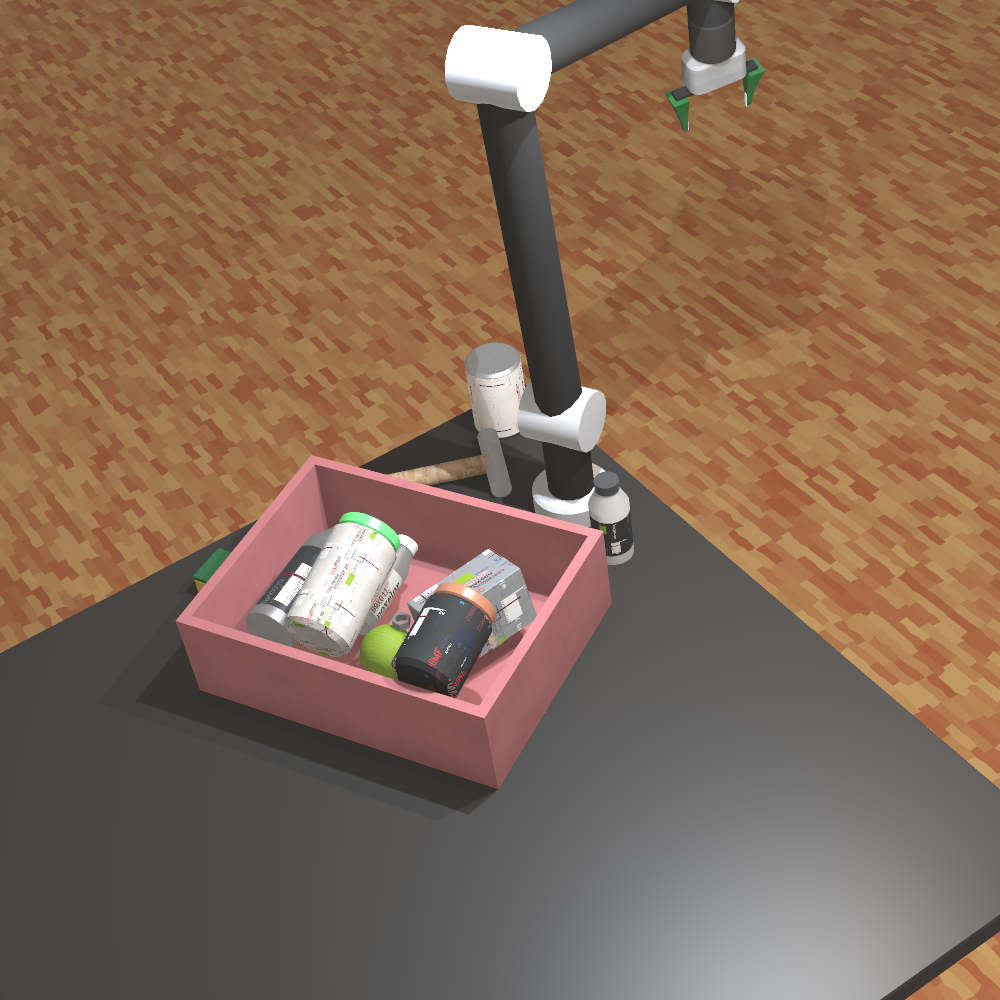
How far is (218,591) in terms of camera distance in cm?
212.1

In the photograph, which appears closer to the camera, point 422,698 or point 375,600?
point 422,698

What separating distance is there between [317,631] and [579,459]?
1.353 ft

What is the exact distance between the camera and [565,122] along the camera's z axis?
4.509 metres

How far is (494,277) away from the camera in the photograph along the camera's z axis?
4.067 meters

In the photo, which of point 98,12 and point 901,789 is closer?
point 901,789

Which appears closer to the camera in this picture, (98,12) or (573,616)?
(573,616)

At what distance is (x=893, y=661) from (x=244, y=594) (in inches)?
53.59

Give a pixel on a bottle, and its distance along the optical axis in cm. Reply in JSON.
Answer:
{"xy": [612, 517], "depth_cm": 217.4}

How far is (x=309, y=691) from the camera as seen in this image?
2.045 metres

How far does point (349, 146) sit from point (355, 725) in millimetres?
2756

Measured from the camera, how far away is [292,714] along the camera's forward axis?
6.880ft

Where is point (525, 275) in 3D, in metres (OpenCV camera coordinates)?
(0.028, -0.249, 2.021)

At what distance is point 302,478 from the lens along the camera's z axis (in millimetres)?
2234

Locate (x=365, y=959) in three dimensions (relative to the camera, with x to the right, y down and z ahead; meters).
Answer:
(-0.137, 0.468, 1.858)

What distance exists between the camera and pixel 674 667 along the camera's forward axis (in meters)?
2.095

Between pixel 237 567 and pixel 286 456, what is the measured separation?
1.570 meters

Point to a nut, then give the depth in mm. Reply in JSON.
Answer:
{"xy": [399, 618], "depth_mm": 2110}

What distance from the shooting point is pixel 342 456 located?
368.1 cm
